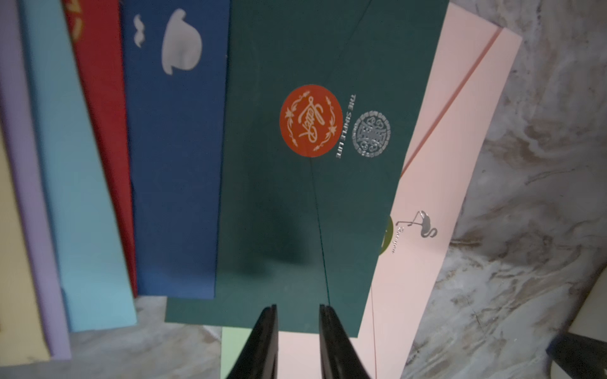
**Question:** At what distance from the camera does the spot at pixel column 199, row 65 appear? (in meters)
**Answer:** Around 0.089 m.

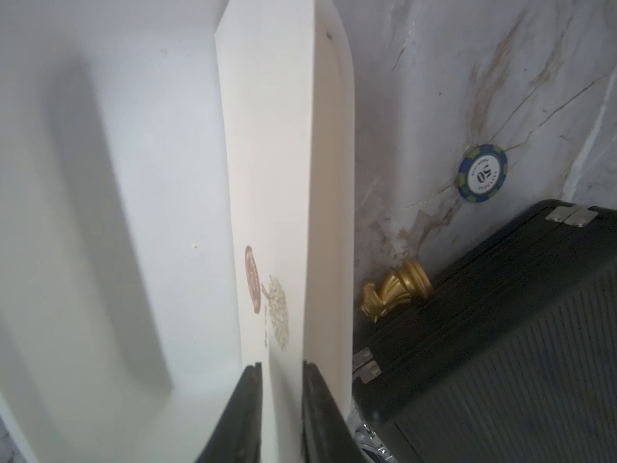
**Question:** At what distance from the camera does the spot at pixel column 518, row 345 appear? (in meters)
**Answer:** Around 0.175 m.

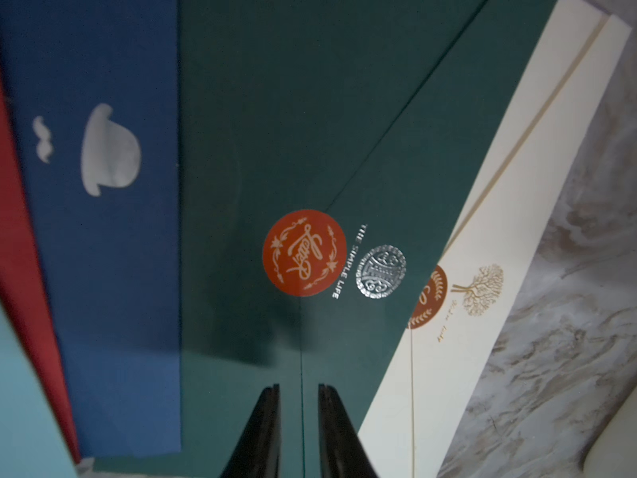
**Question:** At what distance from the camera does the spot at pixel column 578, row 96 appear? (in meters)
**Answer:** Around 0.125 m.

